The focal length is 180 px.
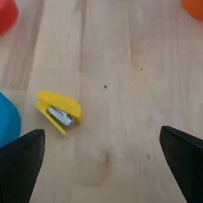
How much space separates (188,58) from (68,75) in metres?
0.113

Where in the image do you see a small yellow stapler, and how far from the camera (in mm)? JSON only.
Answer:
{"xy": [59, 112], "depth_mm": 139}

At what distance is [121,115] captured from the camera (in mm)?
154

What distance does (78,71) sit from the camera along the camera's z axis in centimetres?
16.8

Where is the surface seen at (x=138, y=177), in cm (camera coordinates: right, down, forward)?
(2.7, 5.6, 13.6)

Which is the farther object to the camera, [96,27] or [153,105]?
[96,27]

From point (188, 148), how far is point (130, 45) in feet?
0.404

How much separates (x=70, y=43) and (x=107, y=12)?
5.7cm

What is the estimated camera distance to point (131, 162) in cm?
14.0

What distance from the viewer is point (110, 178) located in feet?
0.442

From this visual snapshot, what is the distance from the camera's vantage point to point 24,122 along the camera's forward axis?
147 mm

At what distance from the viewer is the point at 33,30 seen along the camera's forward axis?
0.184 m

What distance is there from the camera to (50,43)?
0.587ft

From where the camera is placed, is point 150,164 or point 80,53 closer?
point 150,164

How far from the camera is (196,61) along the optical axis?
17.7cm

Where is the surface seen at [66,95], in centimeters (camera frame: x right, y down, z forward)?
(-3.1, -0.5, 15.8)

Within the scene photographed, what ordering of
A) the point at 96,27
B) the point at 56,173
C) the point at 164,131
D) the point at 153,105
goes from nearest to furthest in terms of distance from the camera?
the point at 164,131 → the point at 56,173 → the point at 153,105 → the point at 96,27

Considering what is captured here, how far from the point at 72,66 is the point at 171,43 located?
0.099 meters
